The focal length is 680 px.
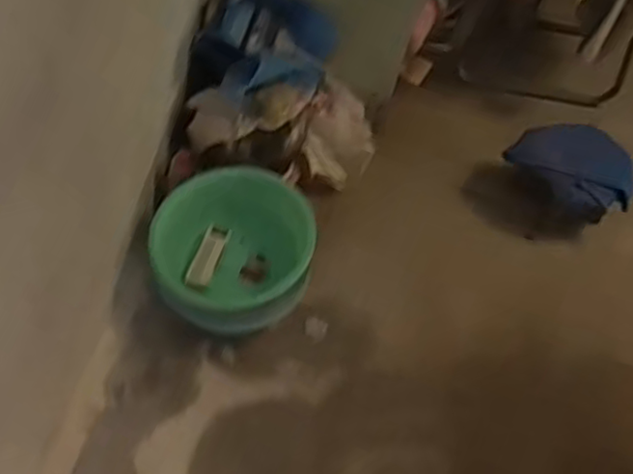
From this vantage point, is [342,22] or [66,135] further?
[342,22]

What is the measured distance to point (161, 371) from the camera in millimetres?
1441

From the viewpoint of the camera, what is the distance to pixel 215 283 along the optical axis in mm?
1483

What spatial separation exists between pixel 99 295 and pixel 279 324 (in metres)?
0.454

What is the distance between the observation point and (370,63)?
1.884 m

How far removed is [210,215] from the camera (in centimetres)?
155.9

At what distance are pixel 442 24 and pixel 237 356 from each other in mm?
1400

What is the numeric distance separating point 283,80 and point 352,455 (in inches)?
34.68

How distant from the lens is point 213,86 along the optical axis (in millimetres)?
1719

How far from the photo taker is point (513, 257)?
1.986m

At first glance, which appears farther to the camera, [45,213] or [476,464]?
[476,464]

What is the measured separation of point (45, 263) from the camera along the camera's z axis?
1.093 m

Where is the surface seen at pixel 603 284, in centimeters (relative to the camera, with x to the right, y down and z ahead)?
(75.3, 13.1, 194.9)

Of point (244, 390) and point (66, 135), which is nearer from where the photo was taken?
point (66, 135)

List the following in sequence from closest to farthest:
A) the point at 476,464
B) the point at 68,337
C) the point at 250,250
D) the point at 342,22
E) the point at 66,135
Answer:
the point at 66,135 → the point at 68,337 → the point at 476,464 → the point at 250,250 → the point at 342,22

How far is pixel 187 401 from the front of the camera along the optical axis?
141.2 centimetres

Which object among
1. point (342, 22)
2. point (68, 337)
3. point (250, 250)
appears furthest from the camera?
point (342, 22)

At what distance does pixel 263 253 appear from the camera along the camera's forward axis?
160.9cm

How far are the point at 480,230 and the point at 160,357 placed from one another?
0.999 meters

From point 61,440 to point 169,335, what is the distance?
1.088 feet

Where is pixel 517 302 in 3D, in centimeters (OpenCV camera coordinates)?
(54.4, 18.2, 197.4)

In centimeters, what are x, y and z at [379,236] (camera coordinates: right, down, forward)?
(17.2, 0.0, 197.9)

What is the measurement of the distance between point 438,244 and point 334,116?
48.6 cm
